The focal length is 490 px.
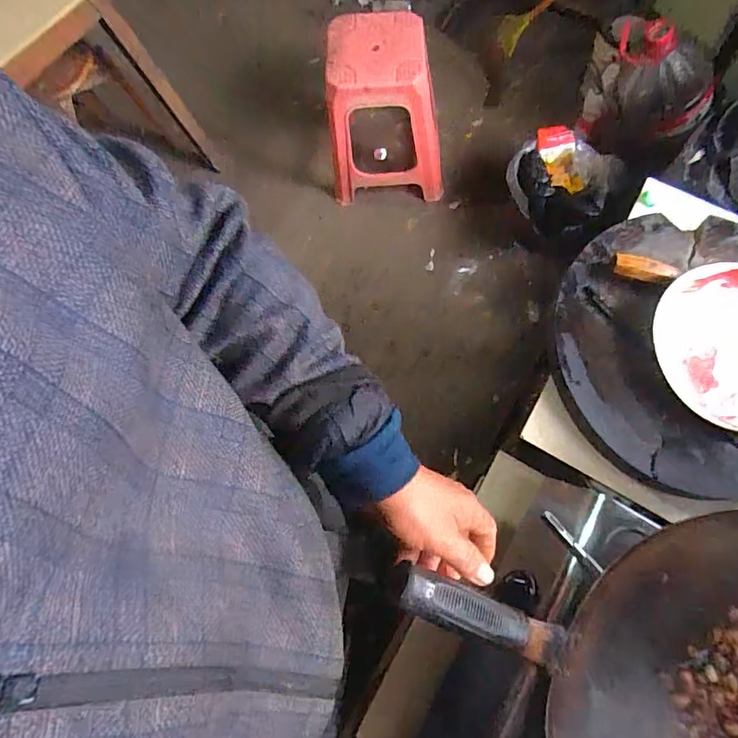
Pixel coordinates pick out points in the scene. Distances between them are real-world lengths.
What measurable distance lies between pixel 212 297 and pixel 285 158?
1.465m

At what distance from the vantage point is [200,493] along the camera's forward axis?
29.8 centimetres

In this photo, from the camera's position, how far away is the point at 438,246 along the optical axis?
1.581 m

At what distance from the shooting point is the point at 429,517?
1.286 ft

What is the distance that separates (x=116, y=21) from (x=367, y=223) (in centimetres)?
85.4

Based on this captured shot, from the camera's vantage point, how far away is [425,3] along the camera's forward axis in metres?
1.899

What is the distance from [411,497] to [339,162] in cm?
139.4

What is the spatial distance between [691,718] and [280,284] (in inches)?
21.28

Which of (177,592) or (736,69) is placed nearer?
(177,592)

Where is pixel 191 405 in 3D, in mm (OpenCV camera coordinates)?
(-106, 21, 311)

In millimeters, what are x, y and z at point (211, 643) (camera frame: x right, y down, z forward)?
(-76, 135, 263)

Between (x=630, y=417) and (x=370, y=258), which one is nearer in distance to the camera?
(x=630, y=417)

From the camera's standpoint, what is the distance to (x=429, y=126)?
52.88 inches

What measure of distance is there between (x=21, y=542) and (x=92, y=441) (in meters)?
0.044

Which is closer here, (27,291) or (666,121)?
(27,291)

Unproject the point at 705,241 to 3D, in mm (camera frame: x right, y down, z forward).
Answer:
(447, -170, 598)

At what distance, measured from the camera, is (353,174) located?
156.0 centimetres

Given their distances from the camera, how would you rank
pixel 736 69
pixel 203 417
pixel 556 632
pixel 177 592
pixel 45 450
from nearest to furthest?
pixel 45 450, pixel 177 592, pixel 203 417, pixel 556 632, pixel 736 69

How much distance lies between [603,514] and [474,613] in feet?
0.826

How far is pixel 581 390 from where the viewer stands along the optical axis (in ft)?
1.898

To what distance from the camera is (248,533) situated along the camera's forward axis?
312 millimetres

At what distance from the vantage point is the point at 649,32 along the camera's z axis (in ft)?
3.521

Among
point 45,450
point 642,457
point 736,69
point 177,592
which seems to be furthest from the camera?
point 736,69
